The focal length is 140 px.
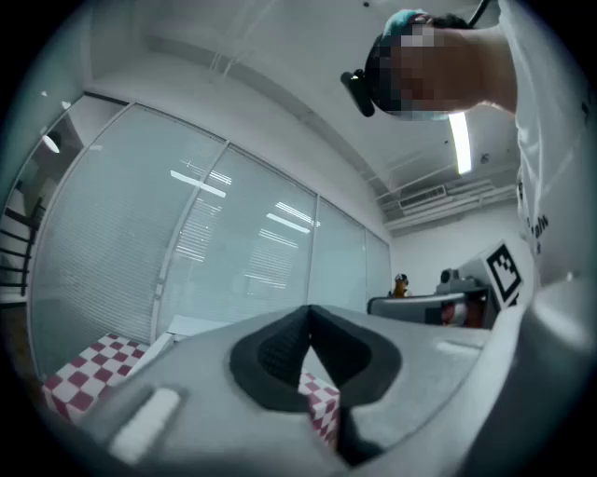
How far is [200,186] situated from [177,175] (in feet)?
0.67

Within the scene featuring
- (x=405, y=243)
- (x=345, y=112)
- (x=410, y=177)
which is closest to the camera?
(x=345, y=112)

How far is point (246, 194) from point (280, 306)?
3.315ft

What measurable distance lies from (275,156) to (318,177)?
65.5cm

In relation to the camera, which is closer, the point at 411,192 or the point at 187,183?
the point at 187,183

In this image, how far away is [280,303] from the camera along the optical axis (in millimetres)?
1125

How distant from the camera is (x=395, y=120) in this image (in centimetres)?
147.5

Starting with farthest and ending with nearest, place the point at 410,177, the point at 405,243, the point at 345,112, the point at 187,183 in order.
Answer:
the point at 405,243 → the point at 410,177 → the point at 345,112 → the point at 187,183

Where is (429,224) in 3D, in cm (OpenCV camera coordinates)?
(295.8, -29.6, 260.5)

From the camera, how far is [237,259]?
3.266 feet

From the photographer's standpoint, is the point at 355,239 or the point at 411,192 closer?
the point at 355,239

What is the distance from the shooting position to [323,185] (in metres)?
1.85

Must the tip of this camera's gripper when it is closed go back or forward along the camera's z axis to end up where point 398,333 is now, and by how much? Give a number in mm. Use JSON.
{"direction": "back", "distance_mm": 58}

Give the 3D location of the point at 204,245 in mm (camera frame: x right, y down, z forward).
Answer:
(-680, 55, 868)

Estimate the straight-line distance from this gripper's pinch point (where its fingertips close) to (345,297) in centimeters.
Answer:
179.3

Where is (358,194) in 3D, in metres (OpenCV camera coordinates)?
(1.057, -0.816, 2.468)

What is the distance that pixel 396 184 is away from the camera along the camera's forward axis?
252.8 centimetres

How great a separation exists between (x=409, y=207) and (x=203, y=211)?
131.30 inches

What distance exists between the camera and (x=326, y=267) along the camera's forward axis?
1.56 m

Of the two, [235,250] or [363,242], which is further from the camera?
[363,242]

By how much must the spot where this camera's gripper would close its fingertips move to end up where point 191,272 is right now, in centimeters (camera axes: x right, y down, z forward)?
(-73.8, 17.8, 66.7)

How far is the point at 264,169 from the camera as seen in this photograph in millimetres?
1327

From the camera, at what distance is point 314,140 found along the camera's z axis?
1.99m

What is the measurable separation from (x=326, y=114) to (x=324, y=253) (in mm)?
1999

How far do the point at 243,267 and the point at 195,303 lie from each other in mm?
422

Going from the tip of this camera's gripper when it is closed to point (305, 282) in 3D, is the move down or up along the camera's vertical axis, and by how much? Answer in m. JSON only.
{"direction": "down", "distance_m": 0.389}

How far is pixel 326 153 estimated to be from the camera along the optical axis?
209.4 centimetres
